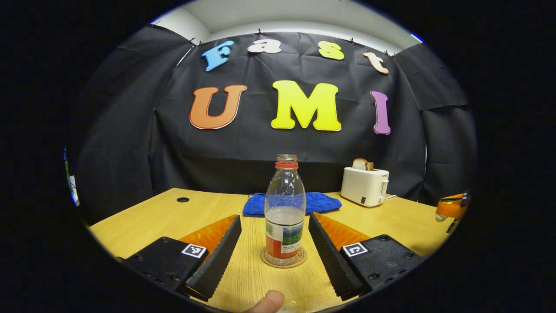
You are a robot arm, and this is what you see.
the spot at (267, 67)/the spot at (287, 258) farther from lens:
spot at (267, 67)
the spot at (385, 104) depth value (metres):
0.560
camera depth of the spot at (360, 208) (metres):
0.425
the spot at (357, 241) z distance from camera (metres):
0.076
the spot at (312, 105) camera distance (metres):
0.596
